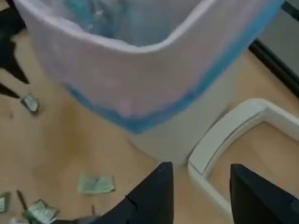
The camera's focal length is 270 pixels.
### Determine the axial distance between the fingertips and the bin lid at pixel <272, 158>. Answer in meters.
~0.299 meters.

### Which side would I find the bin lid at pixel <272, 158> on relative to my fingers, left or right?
Right.

